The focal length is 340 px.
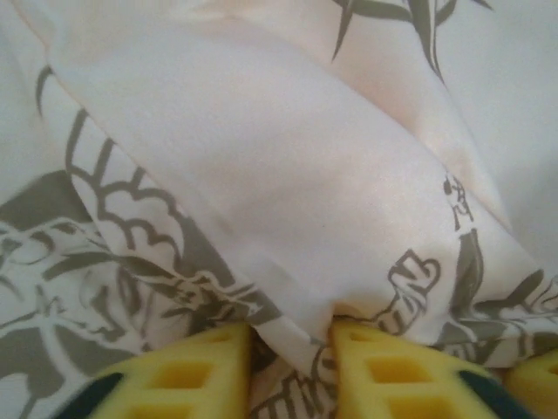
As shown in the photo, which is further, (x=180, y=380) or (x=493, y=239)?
(x=493, y=239)

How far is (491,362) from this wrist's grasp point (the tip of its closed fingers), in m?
0.06

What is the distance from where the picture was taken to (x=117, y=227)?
2.74 inches

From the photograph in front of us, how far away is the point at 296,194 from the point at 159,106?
0.113ft

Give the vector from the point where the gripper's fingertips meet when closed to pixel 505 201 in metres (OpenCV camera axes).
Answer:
(0.067, -0.038, 0.011)

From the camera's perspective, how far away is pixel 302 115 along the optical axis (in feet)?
0.25

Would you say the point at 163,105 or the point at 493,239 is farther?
the point at 493,239

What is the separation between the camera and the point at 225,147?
0.07 metres

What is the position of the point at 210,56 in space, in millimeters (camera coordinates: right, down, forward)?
(-16, -34, 75)

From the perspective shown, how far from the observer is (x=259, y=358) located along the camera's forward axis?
0.08 m

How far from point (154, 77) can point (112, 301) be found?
0.170 feet

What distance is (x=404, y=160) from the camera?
0.08 m

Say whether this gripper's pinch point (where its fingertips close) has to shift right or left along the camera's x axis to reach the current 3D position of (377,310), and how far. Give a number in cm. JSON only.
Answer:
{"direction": "right", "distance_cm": 2.1}

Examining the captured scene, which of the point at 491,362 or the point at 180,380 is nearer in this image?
the point at 180,380

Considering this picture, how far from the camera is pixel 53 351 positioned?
0.08 metres

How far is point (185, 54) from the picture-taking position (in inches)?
2.95

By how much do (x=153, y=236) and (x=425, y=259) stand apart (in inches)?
2.51

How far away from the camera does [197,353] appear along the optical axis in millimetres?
71

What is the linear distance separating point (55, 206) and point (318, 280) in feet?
0.20

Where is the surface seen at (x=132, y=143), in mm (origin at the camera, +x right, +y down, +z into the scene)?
(-29, -13, 67)

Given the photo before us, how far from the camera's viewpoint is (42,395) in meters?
0.08

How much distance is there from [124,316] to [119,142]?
40mm

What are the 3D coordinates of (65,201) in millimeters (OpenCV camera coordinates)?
(-49, -2, 76)

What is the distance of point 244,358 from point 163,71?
66 millimetres
